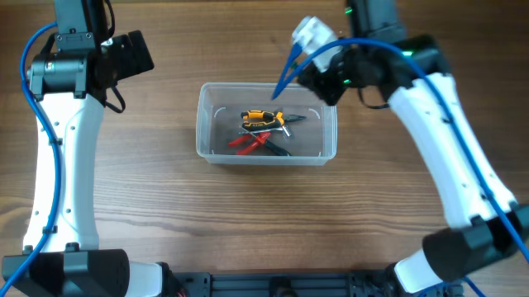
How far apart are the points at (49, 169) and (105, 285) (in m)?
0.14
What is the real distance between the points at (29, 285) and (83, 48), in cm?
29.0
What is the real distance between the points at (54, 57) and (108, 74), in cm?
6.3
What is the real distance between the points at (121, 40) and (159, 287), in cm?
42.9
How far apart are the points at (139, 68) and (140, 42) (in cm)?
4.8
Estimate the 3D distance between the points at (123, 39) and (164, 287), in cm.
44.1
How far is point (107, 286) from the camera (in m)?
0.42
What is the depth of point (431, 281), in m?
0.57
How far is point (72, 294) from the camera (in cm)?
43.5
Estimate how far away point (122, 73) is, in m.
0.62
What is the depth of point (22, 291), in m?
0.41
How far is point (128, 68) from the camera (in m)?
0.62
